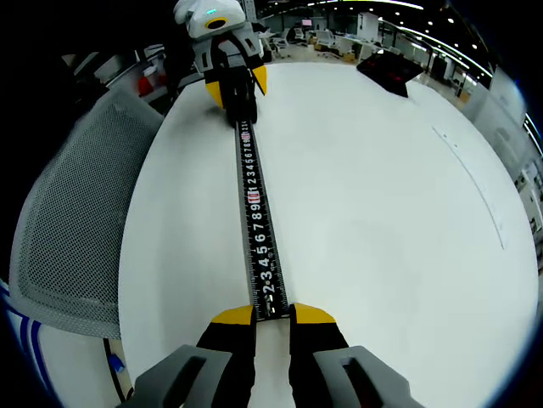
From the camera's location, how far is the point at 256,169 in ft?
0.577

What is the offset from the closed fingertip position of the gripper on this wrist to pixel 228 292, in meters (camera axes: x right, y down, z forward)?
(-0.039, -0.001, 0.006)

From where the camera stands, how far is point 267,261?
0.130m

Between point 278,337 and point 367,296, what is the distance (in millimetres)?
77

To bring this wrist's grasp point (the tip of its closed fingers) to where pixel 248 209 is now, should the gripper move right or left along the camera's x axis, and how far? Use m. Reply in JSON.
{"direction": "left", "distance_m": 0.025}

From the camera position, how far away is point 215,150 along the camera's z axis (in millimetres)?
215

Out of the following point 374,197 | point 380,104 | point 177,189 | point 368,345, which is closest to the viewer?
point 368,345

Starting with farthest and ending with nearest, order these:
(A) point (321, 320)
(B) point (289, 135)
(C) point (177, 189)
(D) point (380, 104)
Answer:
1. (D) point (380, 104)
2. (B) point (289, 135)
3. (C) point (177, 189)
4. (A) point (321, 320)

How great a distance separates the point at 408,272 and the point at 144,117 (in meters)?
0.529

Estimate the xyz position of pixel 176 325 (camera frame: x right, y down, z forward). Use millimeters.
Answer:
(-84, 94, 118)

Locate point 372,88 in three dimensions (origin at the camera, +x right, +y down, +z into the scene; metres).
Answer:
(0.246, -0.316, 0.313)

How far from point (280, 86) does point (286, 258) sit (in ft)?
1.149

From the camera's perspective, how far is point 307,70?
374mm

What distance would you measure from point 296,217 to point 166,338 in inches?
6.48

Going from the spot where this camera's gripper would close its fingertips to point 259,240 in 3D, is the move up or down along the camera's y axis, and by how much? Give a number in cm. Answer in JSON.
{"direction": "up", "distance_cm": 4.3}

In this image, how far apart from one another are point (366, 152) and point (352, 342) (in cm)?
20.8

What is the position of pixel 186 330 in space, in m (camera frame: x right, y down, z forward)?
(-0.073, 0.095, 0.116)

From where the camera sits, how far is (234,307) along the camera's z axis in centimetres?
12.6

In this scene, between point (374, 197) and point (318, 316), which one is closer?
point (318, 316)

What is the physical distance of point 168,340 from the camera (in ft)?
0.362

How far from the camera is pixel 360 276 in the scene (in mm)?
130

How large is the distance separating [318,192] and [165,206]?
0.547 ft

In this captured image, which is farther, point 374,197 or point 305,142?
point 305,142

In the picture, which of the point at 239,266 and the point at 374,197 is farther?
the point at 374,197

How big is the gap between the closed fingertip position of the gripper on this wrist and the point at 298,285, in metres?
0.019

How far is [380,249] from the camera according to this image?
0.139 metres

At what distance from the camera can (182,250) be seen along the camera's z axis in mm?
151
